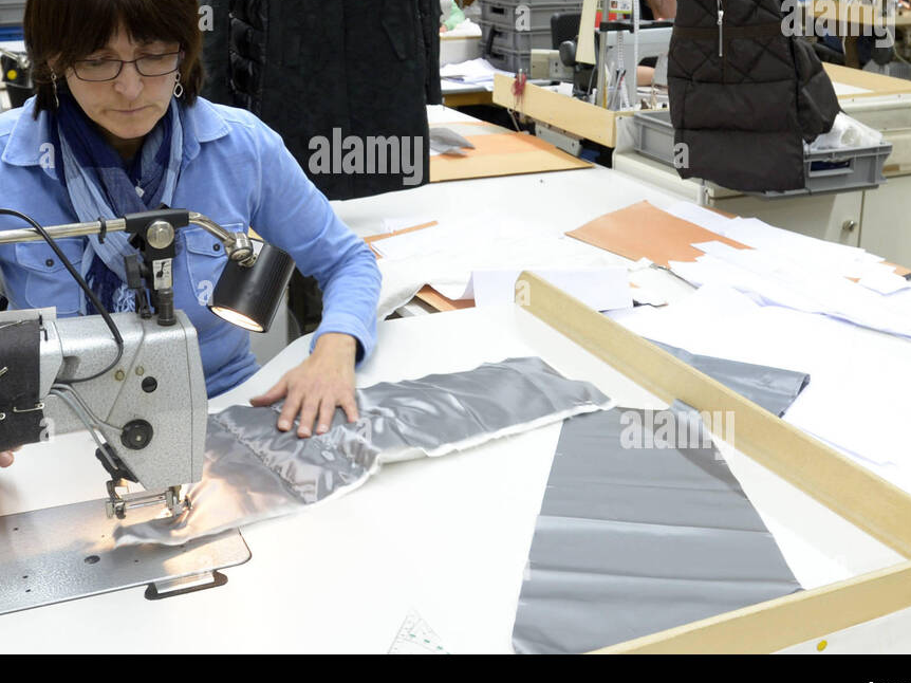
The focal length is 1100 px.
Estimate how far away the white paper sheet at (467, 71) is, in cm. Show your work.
Edges: (439, 72), (495, 73)
Actual span ≈ 24.1 cm
Span in pixels = sqrt((495 - 439)^2 + (73 - 72)^2) = 56 px
Distance from the camera = focal length * actual span / span in pixels = 1100 * 24.1 / 56 = 473.4 cm
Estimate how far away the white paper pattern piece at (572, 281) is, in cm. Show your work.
Edges: (468, 289), (631, 289)
Actual span ≈ 30.4 cm
Span in pixels = 631 - 468 = 163 px
Distance from the camera = focal length * actual span / span in pixels = 1100 * 30.4 / 163 = 205.2 cm
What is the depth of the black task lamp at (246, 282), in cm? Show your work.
Edges: (270, 244), (234, 326)
Actual span ≈ 10.2 cm
Span in pixels = sqrt((270 - 234)^2 + (326 - 244)^2) = 90 px
Distance from the camera = focal length * actual span / span in pixels = 1100 * 10.2 / 90 = 124.7 cm
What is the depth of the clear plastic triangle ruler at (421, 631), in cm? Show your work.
Edges: (387, 652), (448, 652)
Actual span ≈ 5.8 cm
Span in pixels = 448 - 387 = 61 px
Distance from the camera = focal length * actual span / span in pixels = 1100 * 5.8 / 61 = 104.6 cm
